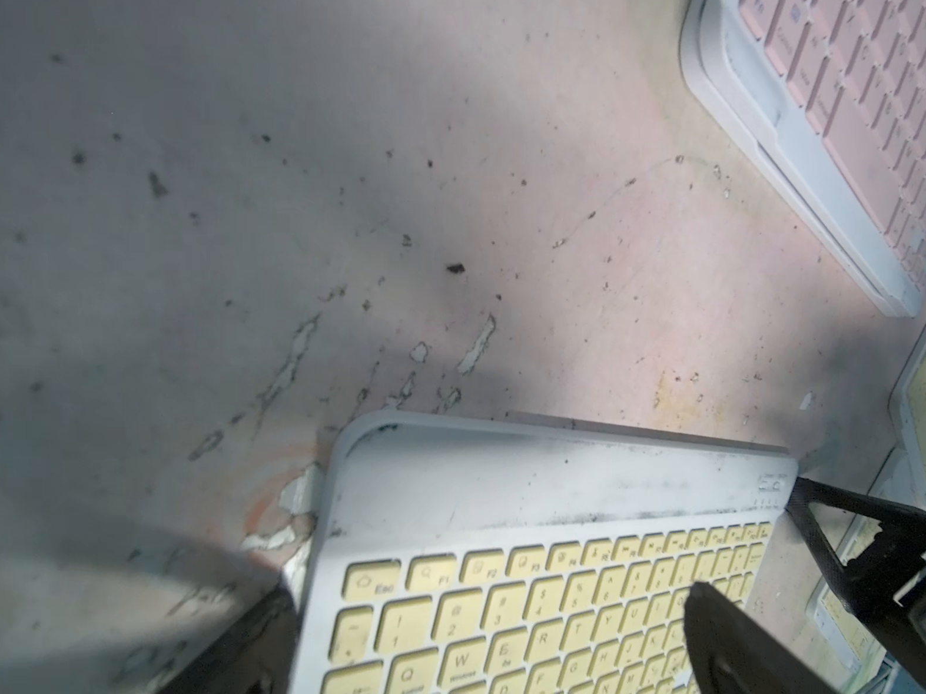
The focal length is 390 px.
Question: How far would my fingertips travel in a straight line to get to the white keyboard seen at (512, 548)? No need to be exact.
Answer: 1 inch.

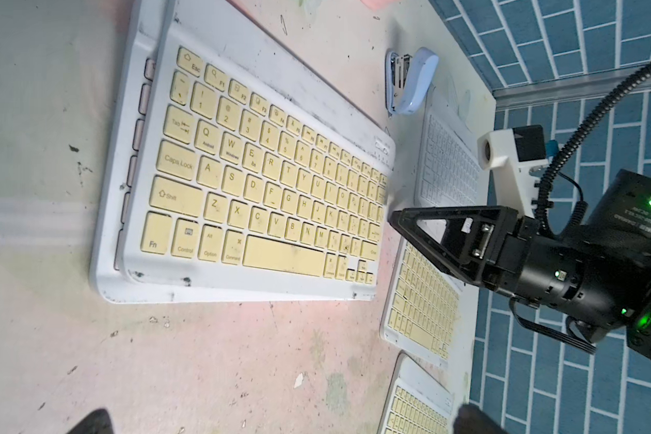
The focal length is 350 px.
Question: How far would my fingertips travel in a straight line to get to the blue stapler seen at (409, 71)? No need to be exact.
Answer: 13 inches.

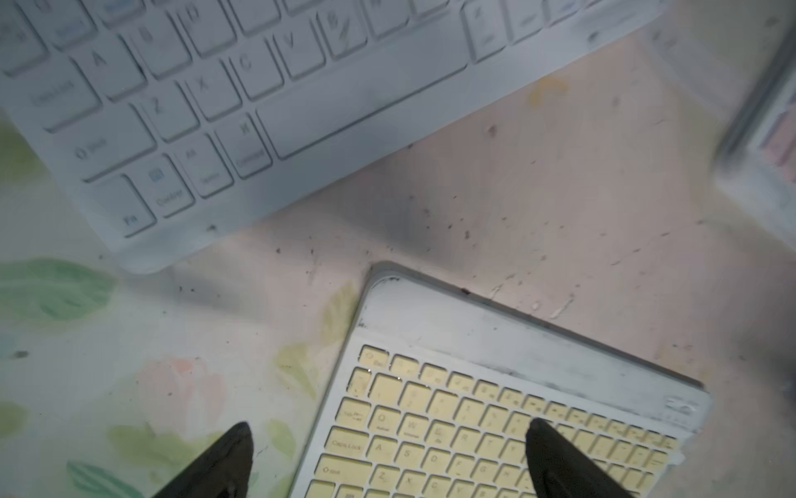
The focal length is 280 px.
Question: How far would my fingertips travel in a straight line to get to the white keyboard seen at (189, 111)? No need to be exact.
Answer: 5 inches.

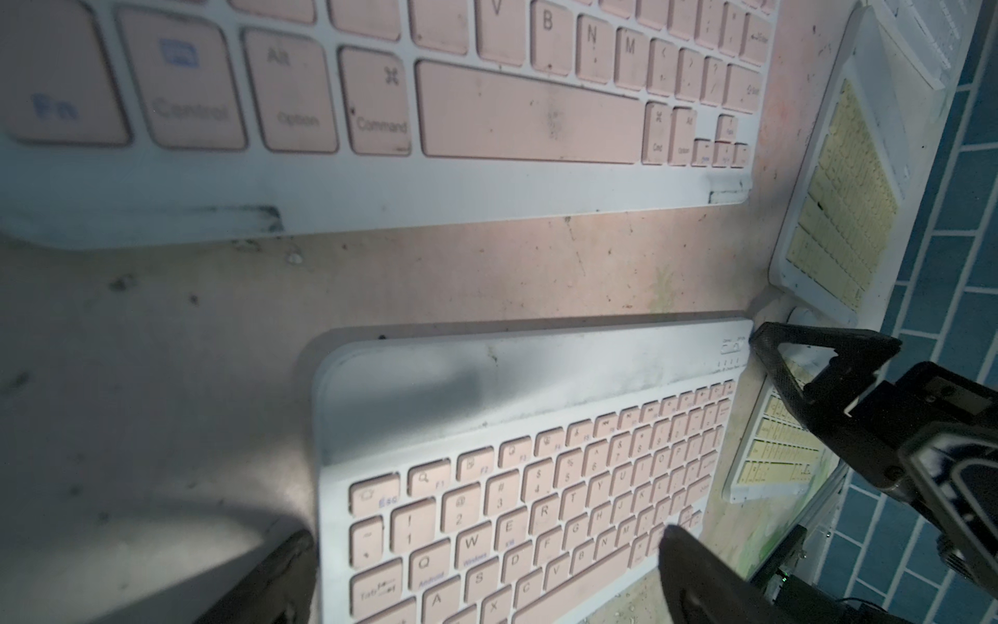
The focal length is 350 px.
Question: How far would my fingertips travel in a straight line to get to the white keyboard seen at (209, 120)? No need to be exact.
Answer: 4 inches.

